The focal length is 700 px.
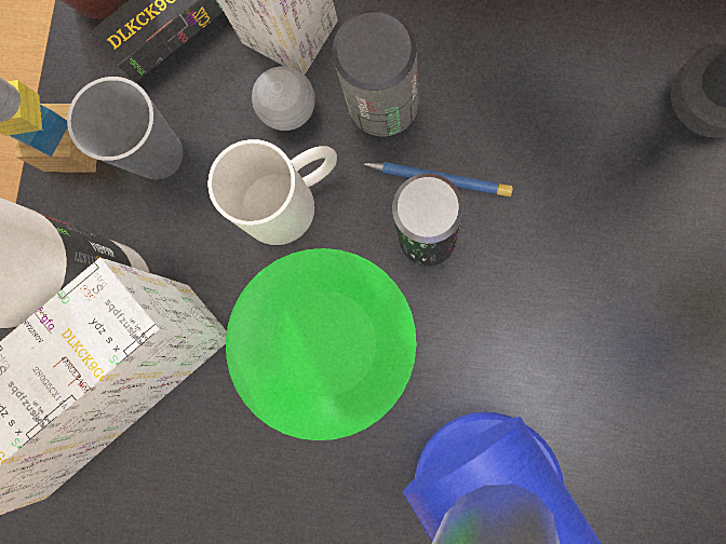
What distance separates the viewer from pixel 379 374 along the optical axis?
0.627 m

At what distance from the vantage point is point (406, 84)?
0.563m

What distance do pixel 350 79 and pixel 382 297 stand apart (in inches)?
7.59

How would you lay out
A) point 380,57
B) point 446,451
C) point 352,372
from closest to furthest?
point 380,57
point 446,451
point 352,372

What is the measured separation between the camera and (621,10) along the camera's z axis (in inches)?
25.91

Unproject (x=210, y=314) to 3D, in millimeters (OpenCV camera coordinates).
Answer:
(-137, 39, 647)

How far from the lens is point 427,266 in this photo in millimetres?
639

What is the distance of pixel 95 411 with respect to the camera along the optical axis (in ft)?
1.746

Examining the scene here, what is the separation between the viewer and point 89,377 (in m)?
0.478

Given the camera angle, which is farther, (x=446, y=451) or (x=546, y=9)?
(x=546, y=9)

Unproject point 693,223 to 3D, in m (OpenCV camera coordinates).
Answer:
(0.302, -0.044, 0.627)

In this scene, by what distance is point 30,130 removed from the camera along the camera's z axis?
60.2 cm

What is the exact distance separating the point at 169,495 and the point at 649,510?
1.391 ft

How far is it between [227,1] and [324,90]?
122mm

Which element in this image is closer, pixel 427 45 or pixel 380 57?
pixel 380 57

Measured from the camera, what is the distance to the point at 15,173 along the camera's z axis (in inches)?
57.37

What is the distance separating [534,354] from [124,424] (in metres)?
0.367
